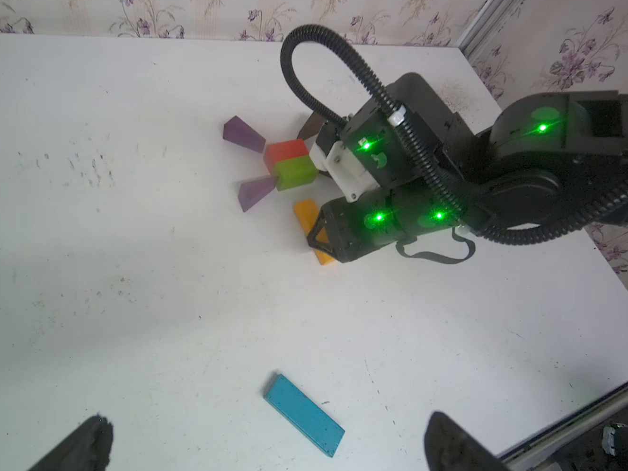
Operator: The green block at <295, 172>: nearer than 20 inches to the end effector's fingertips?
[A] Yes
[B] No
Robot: A
